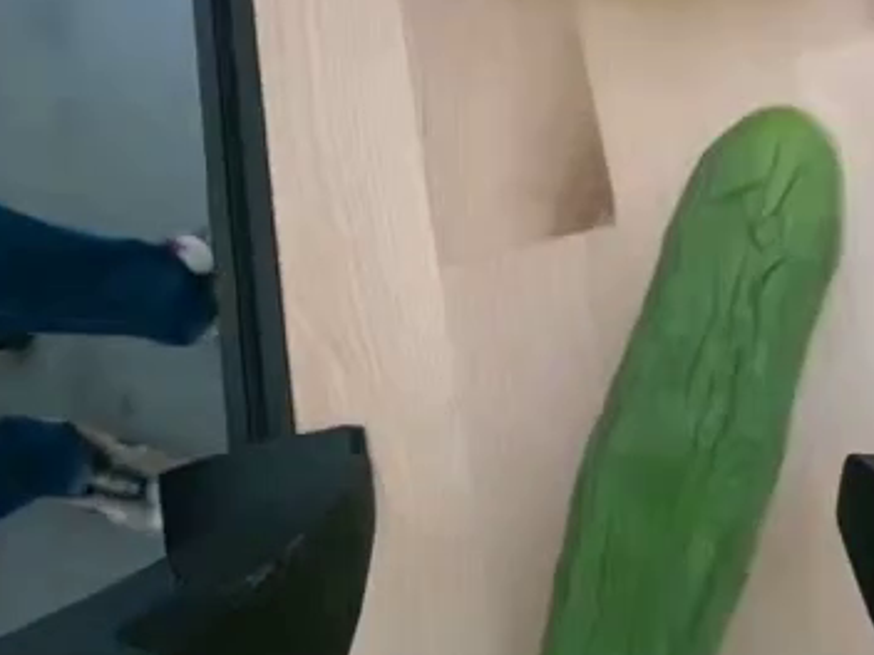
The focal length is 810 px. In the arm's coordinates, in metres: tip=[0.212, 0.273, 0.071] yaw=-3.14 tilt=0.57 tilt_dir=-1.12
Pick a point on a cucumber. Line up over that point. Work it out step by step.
Cucumber: at (686, 445)
Where the gripper would land: (645, 480)
Offset right in the picture ≈ 0.008 m
Offset up in the picture ≈ 0.006 m
Picture right, in the arm's axes = (cos(yaw), sin(yaw)) = (cos(-3.14), sin(-3.14)) = (-1.000, -0.002)
Picture up, in the arm's axes = (-sin(yaw), cos(yaw)) = (0.002, -1.000)
Move = offset right * picture right + offset up * picture up = 0.008 * (-1.000, -0.002) + 0.006 * (0.002, -1.000) = (-0.008, -0.006) m
Target = tip + move = (0.212, 0.273) + (-0.008, -0.006) = (0.204, 0.267) m
Length of the move = sqrt((-0.008)^2 + (-0.006)^2) = 0.010 m
Lined up to begin with (within 0.02 m)? 0.010 < 0.02, so yes
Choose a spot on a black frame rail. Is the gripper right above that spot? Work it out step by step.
Black frame rail: at (229, 147)
Where the gripper would land: (645, 480)
Offset right in the picture ≈ -0.123 m
Offset up in the picture ≈ 0.093 m
Picture right, in the arm's axes = (cos(yaw), sin(yaw)) = (cos(-3.14), sin(-3.14)) = (-1.000, -0.002)
Picture up, in the arm's axes = (-sin(yaw), cos(yaw)) = (0.002, -1.000)
Move = offset right * picture right + offset up * picture up = -0.123 * (-1.000, -0.002) + 0.093 * (0.002, -1.000) = (0.123, -0.093) m
Target = tip + move = (0.212, 0.273) + (0.123, -0.093) = (0.335, 0.180) m
Length of the move = sqrt(0.123^2 + (-0.093)^2) = 0.154 m
Lined up (within 0.02 m)? 0.154 >= 0.02, so no
